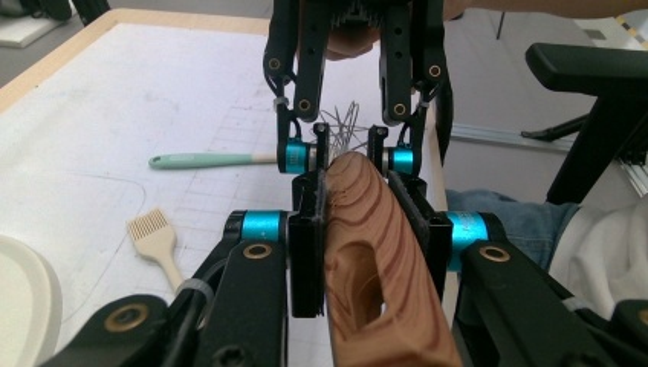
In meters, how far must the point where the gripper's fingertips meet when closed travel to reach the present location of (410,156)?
0.051

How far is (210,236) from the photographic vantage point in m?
0.288

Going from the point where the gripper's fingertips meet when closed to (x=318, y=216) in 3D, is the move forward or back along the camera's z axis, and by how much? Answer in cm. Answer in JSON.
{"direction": "back", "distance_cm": 3.3}

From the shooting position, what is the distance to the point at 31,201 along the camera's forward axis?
30.7 cm

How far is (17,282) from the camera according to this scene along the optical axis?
0.807 feet

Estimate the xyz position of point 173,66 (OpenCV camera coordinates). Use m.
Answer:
(-0.212, -0.164, 0.467)

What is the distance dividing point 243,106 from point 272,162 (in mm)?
107

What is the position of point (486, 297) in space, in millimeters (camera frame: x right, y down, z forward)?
(30, 21, 61)

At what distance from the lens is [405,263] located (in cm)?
7.0

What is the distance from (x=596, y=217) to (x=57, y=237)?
1.812 ft

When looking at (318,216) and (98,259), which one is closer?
(318,216)

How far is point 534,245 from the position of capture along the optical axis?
36.7cm

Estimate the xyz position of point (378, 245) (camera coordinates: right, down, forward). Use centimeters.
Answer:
(1.2, 1.4, 7.5)

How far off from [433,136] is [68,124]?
42.5 centimetres

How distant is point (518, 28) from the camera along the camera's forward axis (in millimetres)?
2003

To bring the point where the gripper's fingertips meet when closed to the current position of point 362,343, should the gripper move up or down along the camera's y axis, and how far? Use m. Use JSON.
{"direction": "down", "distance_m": 0.022}

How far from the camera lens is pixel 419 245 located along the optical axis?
78 millimetres

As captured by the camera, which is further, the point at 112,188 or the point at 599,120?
the point at 599,120

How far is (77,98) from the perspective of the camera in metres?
0.411

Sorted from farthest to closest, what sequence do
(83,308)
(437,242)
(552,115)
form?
(552,115) → (83,308) → (437,242)

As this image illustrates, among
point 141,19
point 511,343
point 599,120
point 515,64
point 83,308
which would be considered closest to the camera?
point 511,343

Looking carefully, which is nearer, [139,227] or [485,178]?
[139,227]

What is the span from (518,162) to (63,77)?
4.493 ft

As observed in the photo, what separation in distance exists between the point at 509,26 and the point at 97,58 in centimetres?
227.4

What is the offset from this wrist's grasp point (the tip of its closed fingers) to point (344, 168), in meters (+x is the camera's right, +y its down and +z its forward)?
(-0.003, -0.011, 0.005)

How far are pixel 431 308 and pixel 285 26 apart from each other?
135 millimetres

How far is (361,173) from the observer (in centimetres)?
10.9
